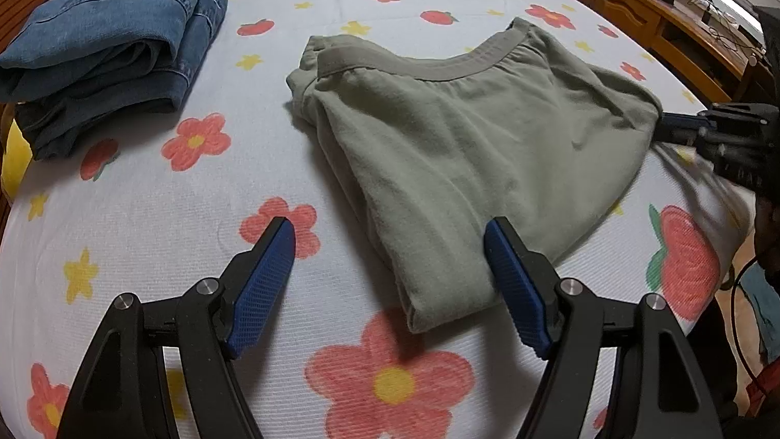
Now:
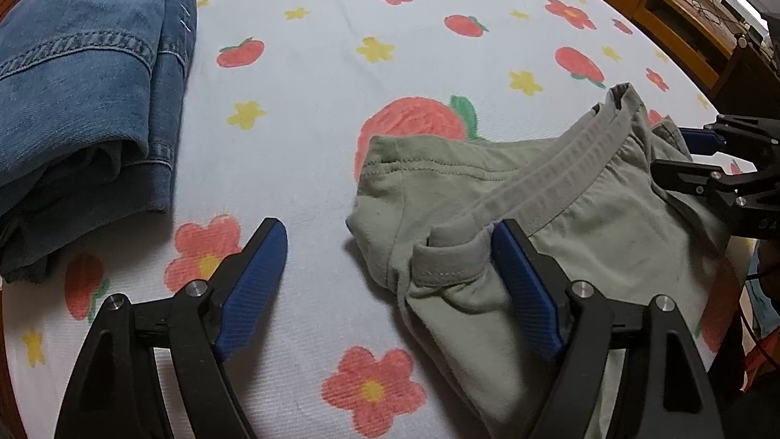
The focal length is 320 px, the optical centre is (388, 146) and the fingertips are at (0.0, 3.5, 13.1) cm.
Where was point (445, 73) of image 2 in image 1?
[407, 45]
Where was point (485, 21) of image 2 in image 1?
[459, 16]
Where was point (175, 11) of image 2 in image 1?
out of view
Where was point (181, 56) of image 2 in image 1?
[210, 21]
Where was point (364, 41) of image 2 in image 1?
[348, 23]
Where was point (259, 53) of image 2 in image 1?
[268, 28]
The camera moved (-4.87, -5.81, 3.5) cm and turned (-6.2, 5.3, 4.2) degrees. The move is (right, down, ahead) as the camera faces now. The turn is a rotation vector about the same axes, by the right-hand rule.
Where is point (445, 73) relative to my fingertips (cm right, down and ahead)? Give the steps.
In image 1: (407, 45)
Lens distortion: small
Corrected for the turn = (407, 45) rotated by (6.2, -5.3, -4.2) degrees = (368, 5)
Parallax in x = 368 - 445 = -77 px
Pixels from centre = 368 - 388 = -20 px
Depth = (focal length * move right - pixels from centre * move ahead) / parallax = (320 * (-4.87) - (-20) * 3.5) / (-77) = (-1558.4 - (-70)) / (-77) = -1488.4 / (-77) = 19.3 cm
Right of the camera: about 3.6 cm
Down from the camera: about -4.6 cm
Offset = (right, down, depth) - fingertips = (3.6, -4.6, 19.3) - (0.0, 3.5, 13.1) = (3.6, -8.1, 6.2) cm
Would the fingertips close on that exact spot? no
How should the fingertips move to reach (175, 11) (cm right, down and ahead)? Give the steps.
In image 1: out of view, so can't triangulate
Depth: about 16.0 cm
Right of the camera: about -13.9 cm
Down from the camera: about -8.8 cm
Offset = (right, down, depth) - fingertips = (-13.9, -8.8, 16.0) - (0.0, 3.5, 13.1) = (-13.9, -12.3, 2.9) cm
Would the fingertips close on that exact spot? no
